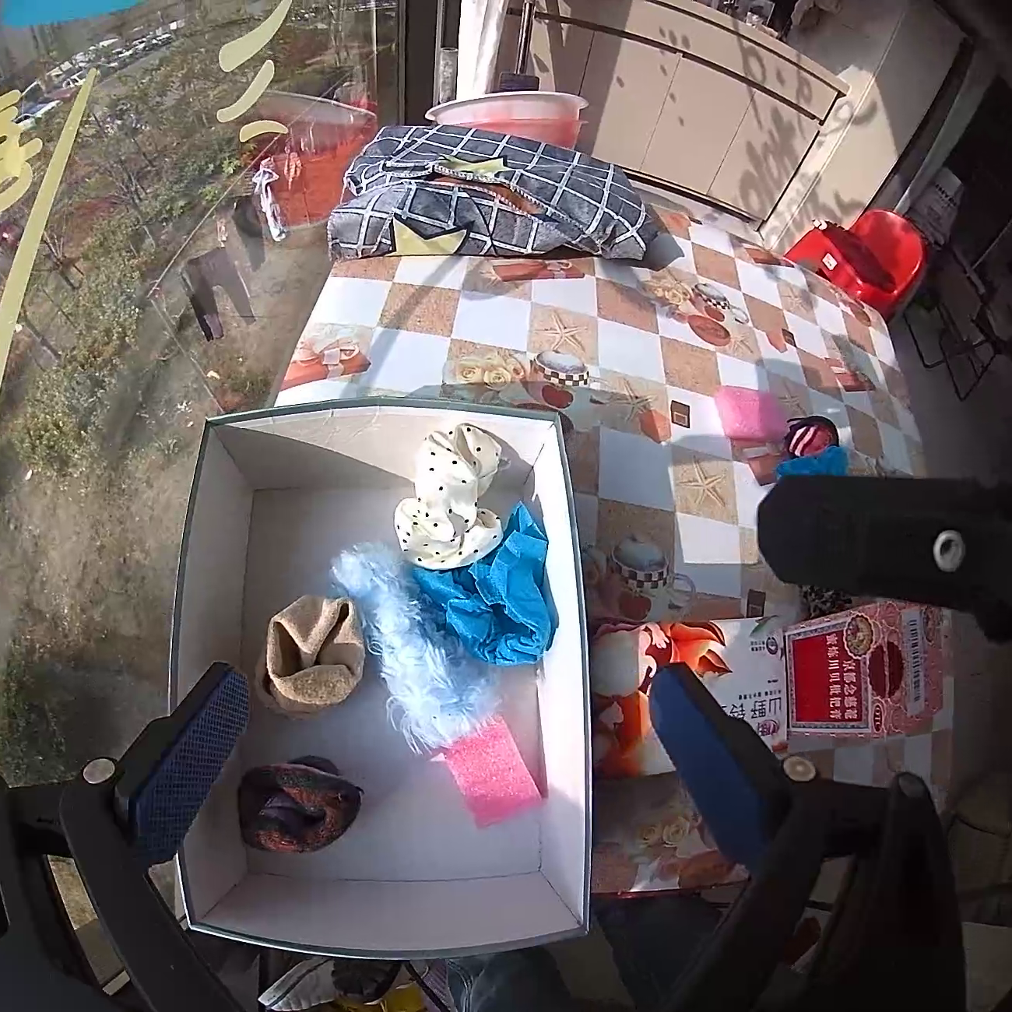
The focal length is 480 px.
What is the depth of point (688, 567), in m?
0.335
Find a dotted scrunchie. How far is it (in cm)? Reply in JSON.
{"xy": [451, 498], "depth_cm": 26.1}
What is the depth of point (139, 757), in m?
0.069
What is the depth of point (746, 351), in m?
0.413
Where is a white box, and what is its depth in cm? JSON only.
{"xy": [381, 918], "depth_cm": 20.0}
